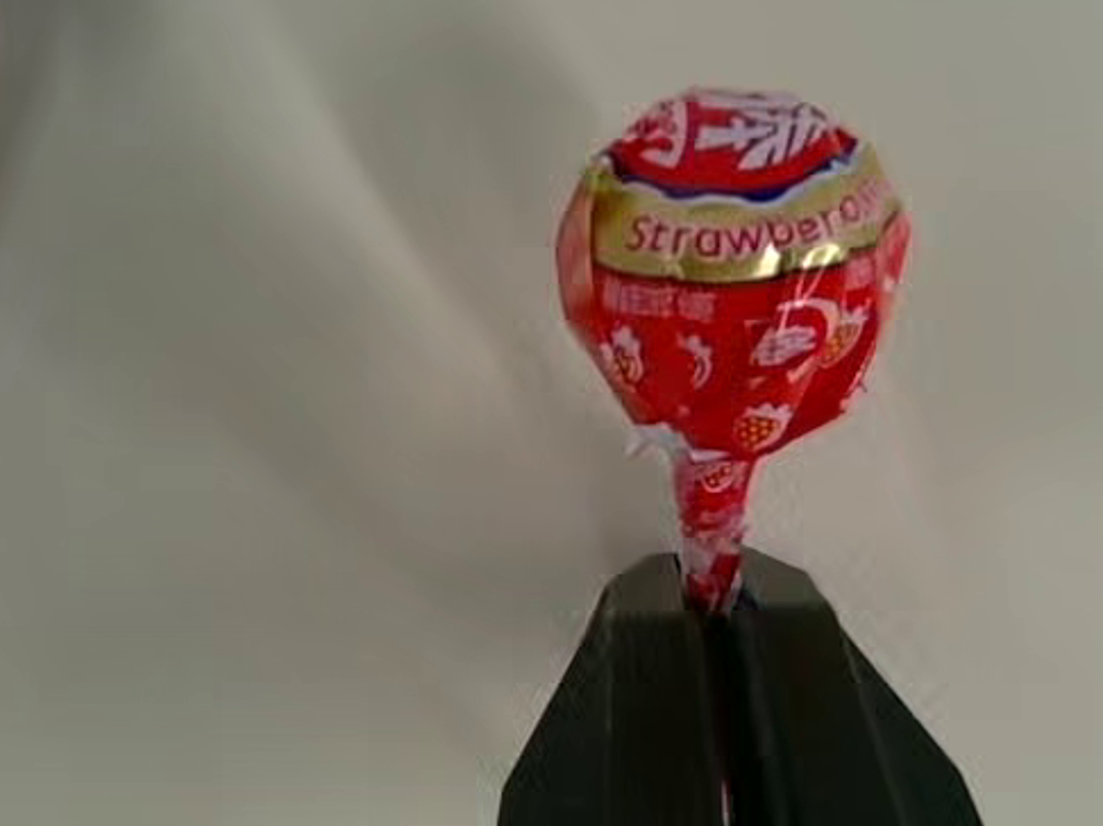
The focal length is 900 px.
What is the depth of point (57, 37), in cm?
9.5
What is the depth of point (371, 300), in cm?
10.1
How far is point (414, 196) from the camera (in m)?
0.100
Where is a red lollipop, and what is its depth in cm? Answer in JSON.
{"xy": [729, 275], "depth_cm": 6.7}
